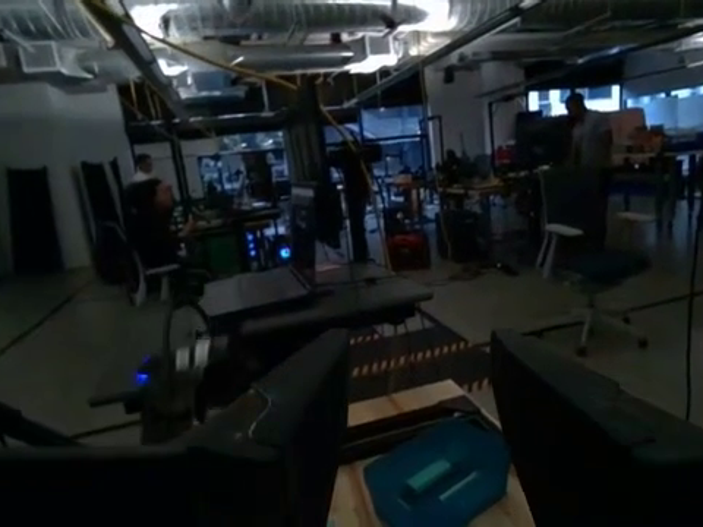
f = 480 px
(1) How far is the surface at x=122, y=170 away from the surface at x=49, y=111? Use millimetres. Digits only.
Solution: 934
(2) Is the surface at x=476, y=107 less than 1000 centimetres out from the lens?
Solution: yes
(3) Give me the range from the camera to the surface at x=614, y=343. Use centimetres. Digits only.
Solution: 289.2
